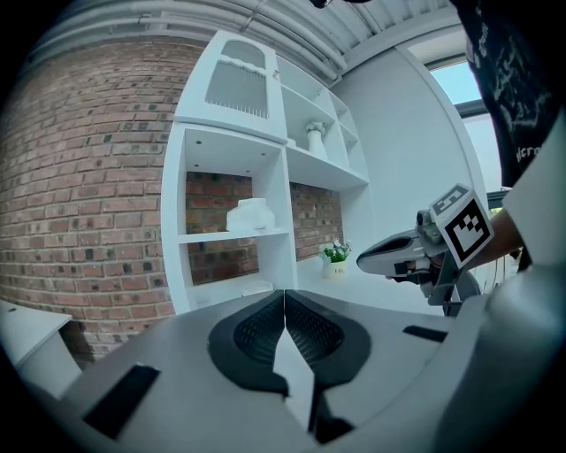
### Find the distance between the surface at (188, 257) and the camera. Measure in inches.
17.6 inches

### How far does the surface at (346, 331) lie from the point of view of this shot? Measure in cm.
5.1 centimeters

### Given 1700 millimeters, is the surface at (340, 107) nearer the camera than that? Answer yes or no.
yes

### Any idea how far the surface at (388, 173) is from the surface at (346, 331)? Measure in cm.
97.2 centimeters

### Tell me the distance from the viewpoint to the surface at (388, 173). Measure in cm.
68.3 centimeters

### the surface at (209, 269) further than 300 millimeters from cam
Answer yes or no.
yes

